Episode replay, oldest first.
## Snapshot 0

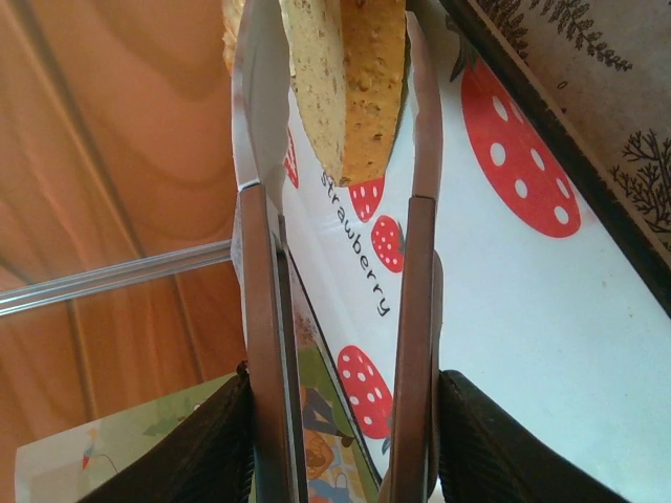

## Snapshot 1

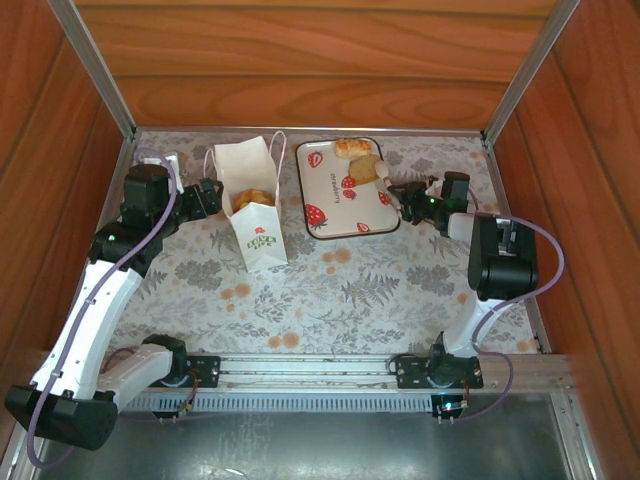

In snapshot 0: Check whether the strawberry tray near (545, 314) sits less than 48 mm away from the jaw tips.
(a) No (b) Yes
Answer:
a
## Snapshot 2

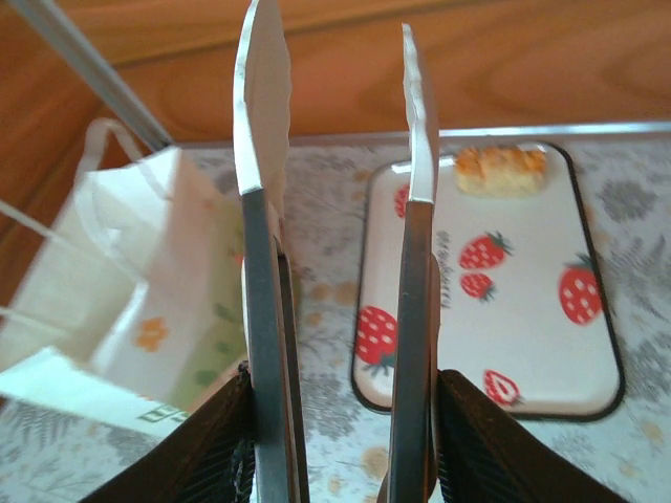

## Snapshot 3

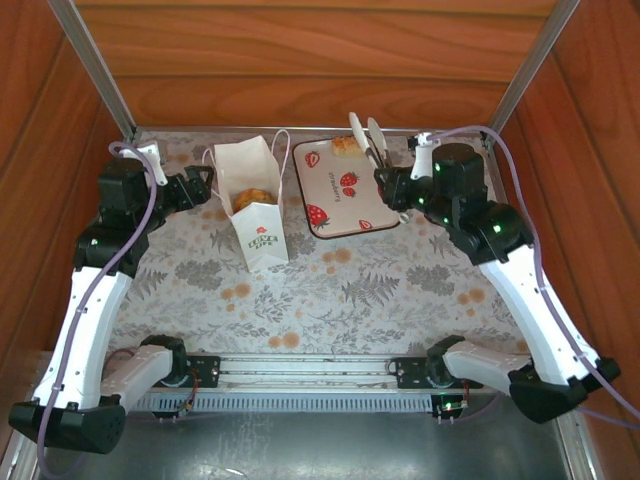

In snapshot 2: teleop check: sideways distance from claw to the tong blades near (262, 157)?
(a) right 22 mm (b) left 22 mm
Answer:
b
